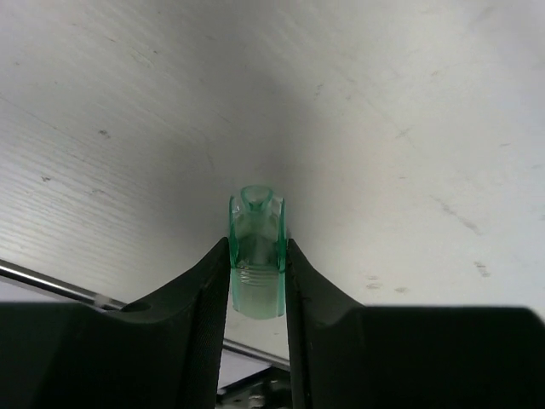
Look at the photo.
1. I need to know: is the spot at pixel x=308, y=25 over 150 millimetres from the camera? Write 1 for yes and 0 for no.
0
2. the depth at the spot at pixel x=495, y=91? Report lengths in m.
0.102 metres.
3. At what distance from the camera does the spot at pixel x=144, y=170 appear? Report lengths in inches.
4.8 inches.
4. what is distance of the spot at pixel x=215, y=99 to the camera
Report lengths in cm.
10.4 centimetres.
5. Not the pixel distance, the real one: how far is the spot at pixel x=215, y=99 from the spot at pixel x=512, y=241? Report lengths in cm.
14.5 centimetres.
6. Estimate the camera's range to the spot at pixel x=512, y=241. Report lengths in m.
0.151 metres.
